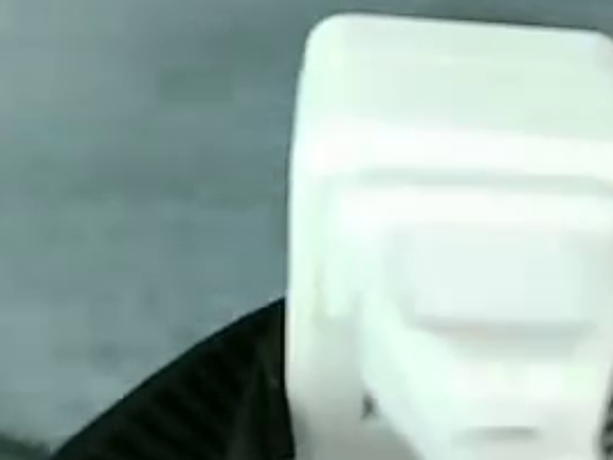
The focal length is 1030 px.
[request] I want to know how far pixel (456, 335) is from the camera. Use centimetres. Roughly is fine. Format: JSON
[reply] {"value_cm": 9}
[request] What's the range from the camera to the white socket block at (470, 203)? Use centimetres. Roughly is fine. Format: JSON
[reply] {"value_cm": 9}
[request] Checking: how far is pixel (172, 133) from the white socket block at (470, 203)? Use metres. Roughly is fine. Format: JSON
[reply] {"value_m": 0.04}
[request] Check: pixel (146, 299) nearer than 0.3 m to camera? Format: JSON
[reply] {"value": true}
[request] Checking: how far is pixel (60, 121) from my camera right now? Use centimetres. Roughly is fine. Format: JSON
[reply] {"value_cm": 12}
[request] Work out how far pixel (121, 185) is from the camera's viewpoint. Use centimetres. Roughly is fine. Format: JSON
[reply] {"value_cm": 13}
